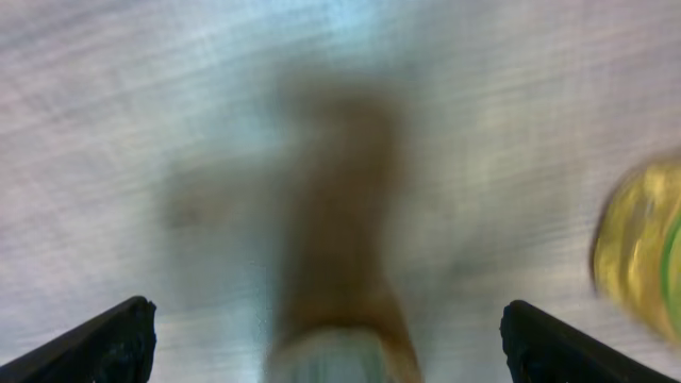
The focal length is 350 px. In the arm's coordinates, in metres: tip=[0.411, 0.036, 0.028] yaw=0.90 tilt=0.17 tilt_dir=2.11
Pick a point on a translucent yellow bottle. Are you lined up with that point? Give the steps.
Translucent yellow bottle: at (636, 249)
Going straight down, the gripper lands at: (332, 262)
Offset right in the picture ≈ 0.110 m
Offset up in the picture ≈ 0.006 m
Picture right, in the arm's axes = (cos(yaw), sin(yaw)) = (cos(0.90), sin(0.90)) = (0.622, 0.783)
Picture up, in the arm's axes = (-sin(yaw), cos(yaw)) = (-0.783, 0.622)
Move = offset right × picture right + offset up × picture up = 0.110 × (0.622, 0.783) + 0.006 × (-0.783, 0.622) = (0.064, 0.090) m
New position = tip + move = (0.411, 0.036) + (0.064, 0.090) = (0.475, 0.126) m
Distance to move = √(0.064² + 0.090²) = 0.110 m
Lined up (within 0.02 m)? 0.110 ≥ 0.02, so no
